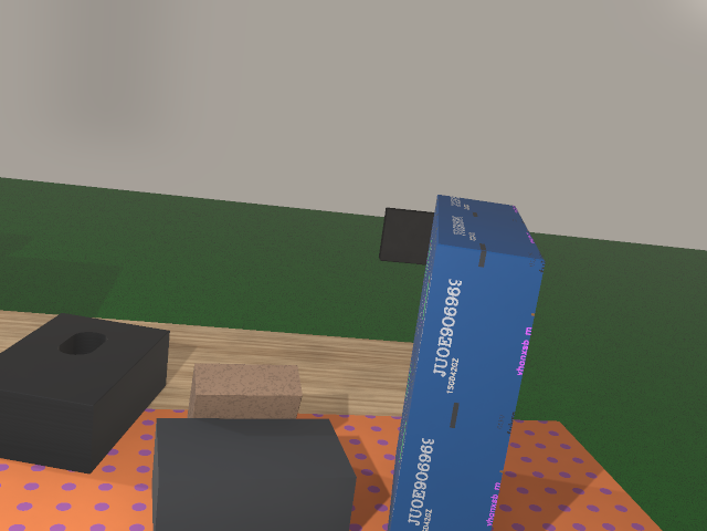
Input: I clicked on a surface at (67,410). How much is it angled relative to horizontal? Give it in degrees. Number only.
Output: 90
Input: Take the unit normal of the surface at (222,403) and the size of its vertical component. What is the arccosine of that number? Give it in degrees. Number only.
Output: 67
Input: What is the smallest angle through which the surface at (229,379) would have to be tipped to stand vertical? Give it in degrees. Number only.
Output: 67
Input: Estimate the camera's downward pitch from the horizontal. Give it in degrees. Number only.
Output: 15
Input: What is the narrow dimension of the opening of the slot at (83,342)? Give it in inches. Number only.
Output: 1.2
